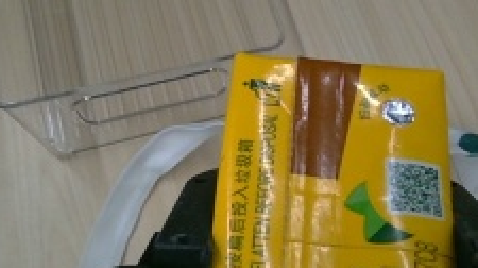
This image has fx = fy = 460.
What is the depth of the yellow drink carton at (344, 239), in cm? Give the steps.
Real size ~ 4.0 cm
Edges: (213, 239), (451, 239)
Apparent size = 451 - 213 = 238 px
Depth = focal length * real size / apparent size = 460 * 4.0 / 238 = 7.7 cm
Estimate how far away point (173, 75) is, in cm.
32.6
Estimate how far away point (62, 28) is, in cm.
33.0
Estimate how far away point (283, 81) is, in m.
0.087
